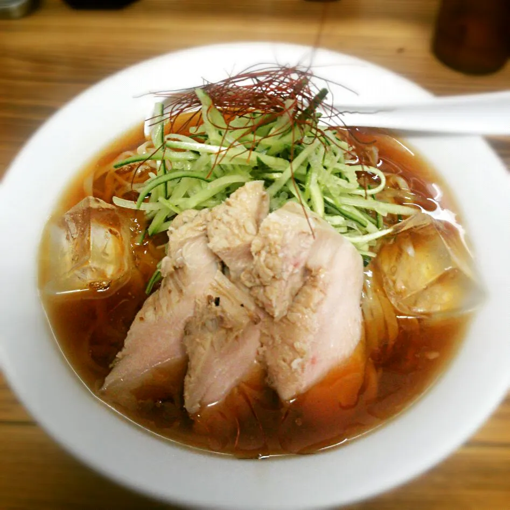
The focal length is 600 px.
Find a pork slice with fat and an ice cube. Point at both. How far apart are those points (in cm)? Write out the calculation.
Pork slice with fat: at (165, 314), depth ≈ 22.0 cm
Ice cube: at (428, 269), depth ≈ 23.4 cm
Gap in the image plane ≈ 10.1 cm
Depth gap = 23.4 - 22.0 = 1.4 cm
Distance = √(gap in the image plane² + depth gap²) = √(10.1² + 1.4²) = 10.2 cm
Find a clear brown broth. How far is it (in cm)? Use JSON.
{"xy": [252, 398], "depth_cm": 22.7}
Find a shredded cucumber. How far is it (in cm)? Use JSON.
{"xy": [266, 162], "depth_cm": 24.1}
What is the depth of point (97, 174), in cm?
27.6
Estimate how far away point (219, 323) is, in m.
0.214
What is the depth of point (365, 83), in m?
0.283
